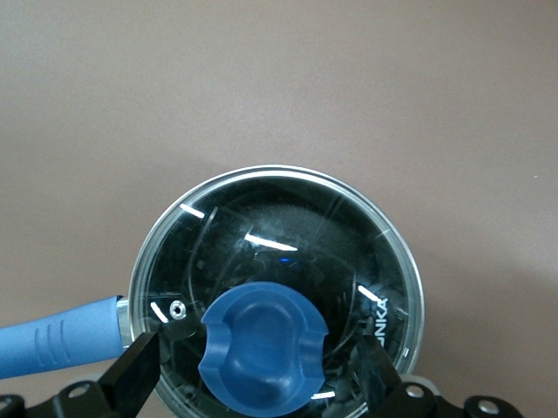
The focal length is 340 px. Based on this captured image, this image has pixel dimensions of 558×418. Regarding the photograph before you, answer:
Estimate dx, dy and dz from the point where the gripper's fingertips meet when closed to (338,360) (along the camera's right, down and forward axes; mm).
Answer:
(44, 24, 32)

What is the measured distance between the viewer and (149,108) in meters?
0.285

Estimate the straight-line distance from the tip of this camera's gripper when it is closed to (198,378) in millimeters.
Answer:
69

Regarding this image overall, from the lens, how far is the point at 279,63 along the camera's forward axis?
0.279 metres

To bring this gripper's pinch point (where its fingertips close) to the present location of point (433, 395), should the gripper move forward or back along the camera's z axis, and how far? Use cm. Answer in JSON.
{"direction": "back", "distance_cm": 6.2}

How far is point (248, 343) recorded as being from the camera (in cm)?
15.6

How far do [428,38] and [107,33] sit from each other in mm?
268

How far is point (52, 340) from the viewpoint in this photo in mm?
200

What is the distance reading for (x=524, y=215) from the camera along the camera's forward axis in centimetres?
27.3

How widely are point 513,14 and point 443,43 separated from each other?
0.192ft

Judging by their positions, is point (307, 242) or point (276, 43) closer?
point (307, 242)

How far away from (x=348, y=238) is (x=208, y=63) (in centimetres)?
19.3

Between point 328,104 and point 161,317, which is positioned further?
point 328,104

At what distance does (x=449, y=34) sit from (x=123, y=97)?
0.275 metres

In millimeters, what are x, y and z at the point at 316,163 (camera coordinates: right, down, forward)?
(28, -41, 280)

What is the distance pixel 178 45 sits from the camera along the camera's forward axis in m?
0.282

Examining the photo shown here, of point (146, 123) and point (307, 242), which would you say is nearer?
point (307, 242)

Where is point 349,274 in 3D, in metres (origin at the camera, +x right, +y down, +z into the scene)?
(0.039, 0.036, 0.195)

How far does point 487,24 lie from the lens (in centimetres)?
27.0

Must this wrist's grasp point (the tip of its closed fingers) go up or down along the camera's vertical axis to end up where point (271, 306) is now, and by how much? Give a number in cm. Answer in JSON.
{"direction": "up", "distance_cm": 1.9}

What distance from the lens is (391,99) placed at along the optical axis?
0.276m

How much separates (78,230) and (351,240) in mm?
238

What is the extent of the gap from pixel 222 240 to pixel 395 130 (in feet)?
0.563

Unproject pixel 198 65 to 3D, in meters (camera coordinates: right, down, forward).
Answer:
(-0.070, -0.123, 0.282)

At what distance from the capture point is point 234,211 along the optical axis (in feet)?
0.646
